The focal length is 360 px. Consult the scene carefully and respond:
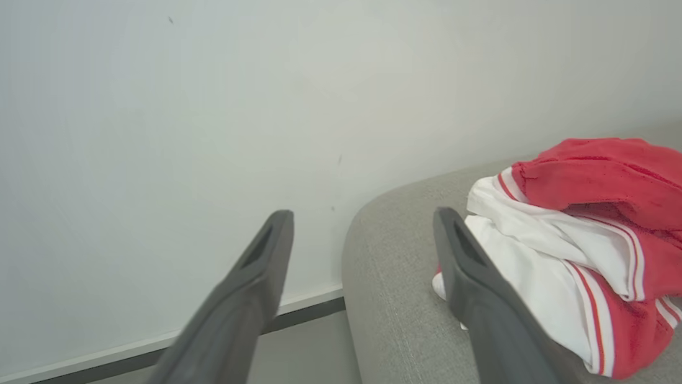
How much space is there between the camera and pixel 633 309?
22.3 cm

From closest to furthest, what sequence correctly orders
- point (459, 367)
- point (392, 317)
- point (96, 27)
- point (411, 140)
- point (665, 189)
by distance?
1. point (665, 189)
2. point (459, 367)
3. point (392, 317)
4. point (96, 27)
5. point (411, 140)

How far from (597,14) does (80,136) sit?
866mm

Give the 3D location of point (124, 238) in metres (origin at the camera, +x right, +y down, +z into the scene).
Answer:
(-0.371, 0.081, 0.635)

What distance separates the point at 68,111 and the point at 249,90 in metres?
0.26

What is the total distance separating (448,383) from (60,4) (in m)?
0.64

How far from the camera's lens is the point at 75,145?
1.841 ft

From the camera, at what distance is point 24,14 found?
0.48 meters

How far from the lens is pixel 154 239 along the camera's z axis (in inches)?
25.33

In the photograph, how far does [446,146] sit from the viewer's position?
65.7 cm

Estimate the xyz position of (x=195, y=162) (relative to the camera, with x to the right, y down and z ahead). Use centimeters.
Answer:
(-23.5, -4.7, 59.9)

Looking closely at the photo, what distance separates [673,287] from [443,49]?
475 mm

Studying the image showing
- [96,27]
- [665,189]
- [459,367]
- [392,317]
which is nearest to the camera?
[665,189]

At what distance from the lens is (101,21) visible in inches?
19.76

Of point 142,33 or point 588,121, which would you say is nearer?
point 142,33

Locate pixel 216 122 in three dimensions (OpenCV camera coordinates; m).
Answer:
(-0.194, -0.109, 0.578)

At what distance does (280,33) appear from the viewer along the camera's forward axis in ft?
1.77

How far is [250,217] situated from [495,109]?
1.620 feet

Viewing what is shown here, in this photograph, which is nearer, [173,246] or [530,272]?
[530,272]

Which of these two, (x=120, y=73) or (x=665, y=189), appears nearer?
(x=665, y=189)

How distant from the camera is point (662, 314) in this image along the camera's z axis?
234mm

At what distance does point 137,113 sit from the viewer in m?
0.56

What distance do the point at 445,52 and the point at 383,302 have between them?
1.407 ft
